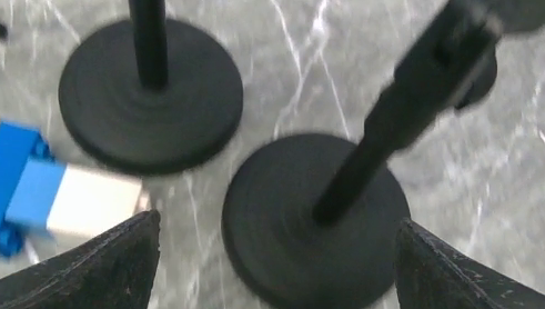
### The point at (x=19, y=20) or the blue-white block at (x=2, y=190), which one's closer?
the blue-white block at (x=2, y=190)

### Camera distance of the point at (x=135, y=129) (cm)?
~28.0 centimetres

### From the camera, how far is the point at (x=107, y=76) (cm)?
~28.9 centimetres

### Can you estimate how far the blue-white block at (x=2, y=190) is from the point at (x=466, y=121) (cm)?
~29.5 centimetres

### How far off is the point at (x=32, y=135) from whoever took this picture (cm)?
~25.0 centimetres

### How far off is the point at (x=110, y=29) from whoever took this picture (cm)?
~30.5 centimetres

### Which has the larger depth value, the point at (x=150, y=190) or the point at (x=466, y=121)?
the point at (x=466, y=121)

